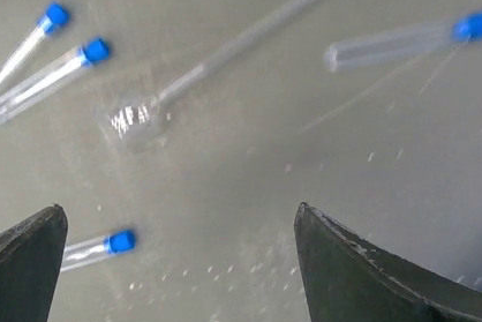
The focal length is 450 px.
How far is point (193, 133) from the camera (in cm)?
27.5
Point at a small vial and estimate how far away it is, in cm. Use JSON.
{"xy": [72, 65], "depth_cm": 27.5}
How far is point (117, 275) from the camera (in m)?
0.291
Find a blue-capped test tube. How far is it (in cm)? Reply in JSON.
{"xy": [426, 37], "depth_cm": 25.3}
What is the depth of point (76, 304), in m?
0.296
